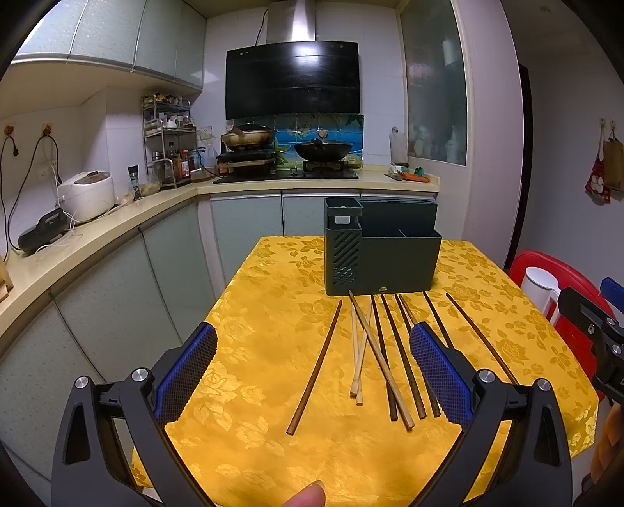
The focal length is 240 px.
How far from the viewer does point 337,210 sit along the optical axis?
0.36 meters

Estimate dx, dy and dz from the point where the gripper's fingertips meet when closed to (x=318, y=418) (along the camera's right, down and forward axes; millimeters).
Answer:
(7, 138, 90)

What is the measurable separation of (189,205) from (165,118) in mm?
593

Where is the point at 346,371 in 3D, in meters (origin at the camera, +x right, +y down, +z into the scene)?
(0.045, 0.142, 0.281)

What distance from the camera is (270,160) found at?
1.21 m

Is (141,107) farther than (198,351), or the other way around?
(141,107)

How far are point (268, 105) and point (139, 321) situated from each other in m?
1.34

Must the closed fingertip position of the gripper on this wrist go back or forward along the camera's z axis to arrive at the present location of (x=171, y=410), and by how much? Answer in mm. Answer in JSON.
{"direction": "back", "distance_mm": 70}

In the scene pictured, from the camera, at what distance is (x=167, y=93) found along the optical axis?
41.47 inches

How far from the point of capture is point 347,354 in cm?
30.7

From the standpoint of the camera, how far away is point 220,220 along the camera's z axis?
1141 millimetres

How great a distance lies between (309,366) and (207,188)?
1.04 metres

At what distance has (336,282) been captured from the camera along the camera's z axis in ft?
1.38

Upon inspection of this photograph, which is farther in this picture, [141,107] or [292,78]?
[292,78]

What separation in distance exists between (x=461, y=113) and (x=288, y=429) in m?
1.11

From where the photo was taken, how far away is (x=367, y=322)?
362 millimetres

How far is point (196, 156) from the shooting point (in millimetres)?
1362

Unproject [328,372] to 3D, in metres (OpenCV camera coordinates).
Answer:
(0.022, 0.143, 0.281)

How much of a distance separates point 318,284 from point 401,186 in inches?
31.26

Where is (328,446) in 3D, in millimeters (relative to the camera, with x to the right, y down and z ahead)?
(18, 188, 188)

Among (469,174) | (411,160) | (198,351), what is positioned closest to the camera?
(198,351)

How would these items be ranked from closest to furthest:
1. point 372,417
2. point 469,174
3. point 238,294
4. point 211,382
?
point 372,417 < point 211,382 < point 238,294 < point 469,174

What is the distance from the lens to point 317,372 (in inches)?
11.02

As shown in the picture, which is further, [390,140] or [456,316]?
[390,140]

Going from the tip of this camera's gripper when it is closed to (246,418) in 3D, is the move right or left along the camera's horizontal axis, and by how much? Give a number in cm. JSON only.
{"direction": "left", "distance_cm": 7.1}

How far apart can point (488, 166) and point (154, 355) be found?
4.893ft

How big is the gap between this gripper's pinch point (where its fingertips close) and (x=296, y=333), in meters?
0.23
